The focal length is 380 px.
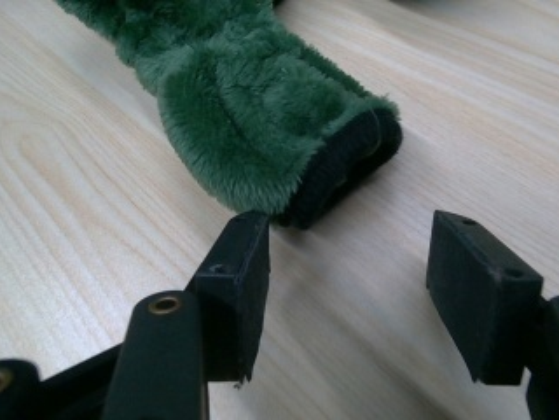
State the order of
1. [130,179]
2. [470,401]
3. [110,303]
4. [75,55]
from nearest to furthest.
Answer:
[470,401] → [110,303] → [130,179] → [75,55]

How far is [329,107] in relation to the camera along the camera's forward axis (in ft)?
0.369

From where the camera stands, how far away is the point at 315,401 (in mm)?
102

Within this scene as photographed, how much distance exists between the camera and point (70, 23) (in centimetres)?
19.5

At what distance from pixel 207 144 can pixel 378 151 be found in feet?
0.175

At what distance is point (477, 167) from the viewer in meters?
0.123

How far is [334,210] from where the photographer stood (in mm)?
126

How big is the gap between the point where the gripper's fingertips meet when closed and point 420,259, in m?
0.026

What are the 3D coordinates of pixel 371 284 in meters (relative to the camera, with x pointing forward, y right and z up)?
(0.113, 0.028, -0.022)

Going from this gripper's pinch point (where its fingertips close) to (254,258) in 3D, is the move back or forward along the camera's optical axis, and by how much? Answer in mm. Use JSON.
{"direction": "back", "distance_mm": 35}

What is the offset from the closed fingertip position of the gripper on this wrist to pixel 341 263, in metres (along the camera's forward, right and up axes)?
(0.006, 0.001, -0.010)

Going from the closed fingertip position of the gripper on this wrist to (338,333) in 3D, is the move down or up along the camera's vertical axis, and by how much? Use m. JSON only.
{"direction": "down", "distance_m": 0.029}

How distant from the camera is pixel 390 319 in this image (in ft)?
0.352

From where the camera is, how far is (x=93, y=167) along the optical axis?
15.2cm

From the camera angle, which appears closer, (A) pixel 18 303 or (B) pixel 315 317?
(B) pixel 315 317

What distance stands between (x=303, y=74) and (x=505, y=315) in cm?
8.8

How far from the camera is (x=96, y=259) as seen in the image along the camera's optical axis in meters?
0.133

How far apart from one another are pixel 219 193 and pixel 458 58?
0.111 meters

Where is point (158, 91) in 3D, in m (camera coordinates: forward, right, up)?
(0.129, -0.040, 0.039)

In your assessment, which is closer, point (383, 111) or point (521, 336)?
point (521, 336)

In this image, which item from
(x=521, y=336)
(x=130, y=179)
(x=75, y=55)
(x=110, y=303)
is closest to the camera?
(x=521, y=336)

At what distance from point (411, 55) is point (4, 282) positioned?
0.171 m

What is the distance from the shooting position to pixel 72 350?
12.1 cm

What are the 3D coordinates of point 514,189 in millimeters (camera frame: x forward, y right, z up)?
(117, 77, 7)

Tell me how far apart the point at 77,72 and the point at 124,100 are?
33 mm

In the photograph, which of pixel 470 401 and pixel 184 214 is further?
pixel 184 214
